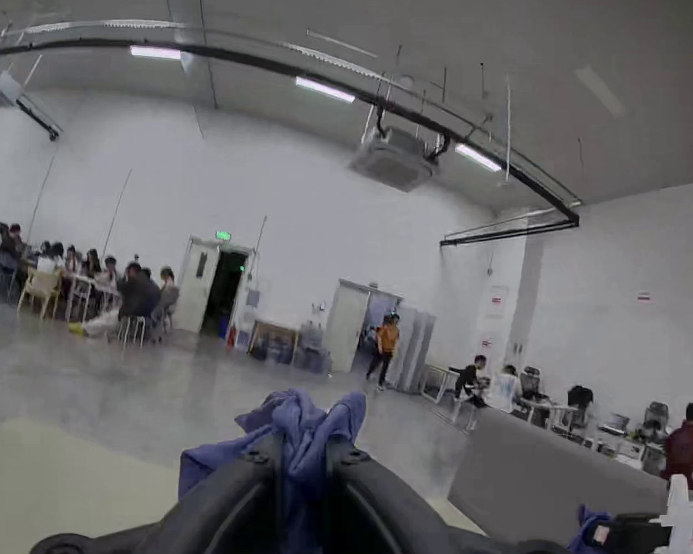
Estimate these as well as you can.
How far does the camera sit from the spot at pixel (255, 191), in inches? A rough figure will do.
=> 274 in
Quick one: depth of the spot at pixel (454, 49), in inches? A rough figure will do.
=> 152 in
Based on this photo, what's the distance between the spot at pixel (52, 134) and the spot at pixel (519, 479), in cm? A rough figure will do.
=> 1010 cm
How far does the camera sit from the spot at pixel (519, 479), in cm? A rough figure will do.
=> 96 cm
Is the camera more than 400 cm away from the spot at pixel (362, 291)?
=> Yes
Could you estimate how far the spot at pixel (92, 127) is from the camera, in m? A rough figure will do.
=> 5.63 m
